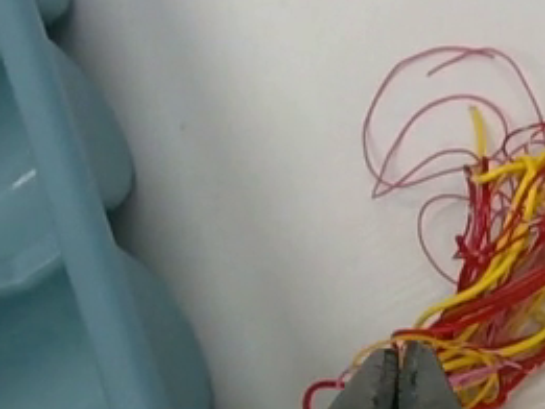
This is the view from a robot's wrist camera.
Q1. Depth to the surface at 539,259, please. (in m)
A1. Roughly 0.305 m.

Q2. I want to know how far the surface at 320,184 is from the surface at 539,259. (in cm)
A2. Roughly 11.6 cm.

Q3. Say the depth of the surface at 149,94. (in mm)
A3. Roughly 455 mm.

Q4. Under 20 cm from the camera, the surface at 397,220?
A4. Nope.

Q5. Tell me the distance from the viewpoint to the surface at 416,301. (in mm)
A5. Roughly 345 mm.

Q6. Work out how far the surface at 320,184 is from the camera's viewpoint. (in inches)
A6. Roughly 15.2 in.

